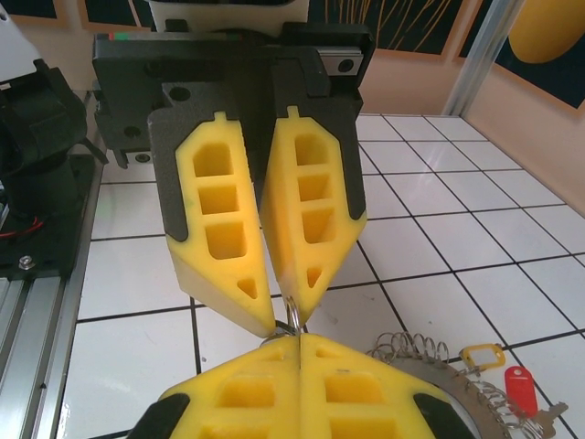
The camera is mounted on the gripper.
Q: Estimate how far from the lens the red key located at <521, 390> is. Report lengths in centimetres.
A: ~32.3 cm.
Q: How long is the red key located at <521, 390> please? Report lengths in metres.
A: ~0.041 m.
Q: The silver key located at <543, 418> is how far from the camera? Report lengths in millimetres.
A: ~310 mm.
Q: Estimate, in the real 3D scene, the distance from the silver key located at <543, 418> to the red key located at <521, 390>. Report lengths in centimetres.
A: ~2.4 cm.
